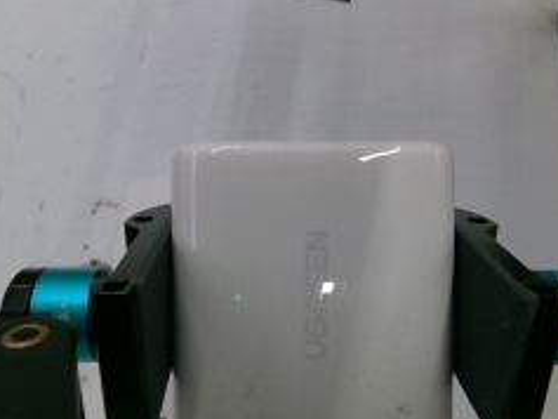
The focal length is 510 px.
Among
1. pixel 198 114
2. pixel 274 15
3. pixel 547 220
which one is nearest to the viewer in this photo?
pixel 547 220

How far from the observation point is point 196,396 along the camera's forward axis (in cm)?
8.7

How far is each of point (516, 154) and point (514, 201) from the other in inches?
1.05

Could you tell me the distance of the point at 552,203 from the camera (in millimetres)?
256

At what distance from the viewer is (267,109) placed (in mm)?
282

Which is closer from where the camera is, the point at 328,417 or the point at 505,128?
the point at 328,417

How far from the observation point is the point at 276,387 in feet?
0.28

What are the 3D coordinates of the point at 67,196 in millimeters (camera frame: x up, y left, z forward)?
(7, 113, 268)

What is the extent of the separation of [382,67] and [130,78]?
0.467 feet

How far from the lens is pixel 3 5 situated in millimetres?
319

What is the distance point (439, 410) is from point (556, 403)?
0.550 feet

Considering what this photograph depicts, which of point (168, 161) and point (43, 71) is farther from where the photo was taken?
point (43, 71)

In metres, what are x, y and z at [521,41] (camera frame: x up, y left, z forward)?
(0.093, -0.134, 0.292)

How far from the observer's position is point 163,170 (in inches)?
10.66

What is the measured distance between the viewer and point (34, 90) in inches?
11.58

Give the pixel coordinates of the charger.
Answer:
(314, 309)

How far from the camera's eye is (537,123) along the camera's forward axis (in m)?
0.27

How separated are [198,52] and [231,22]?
0.03 metres
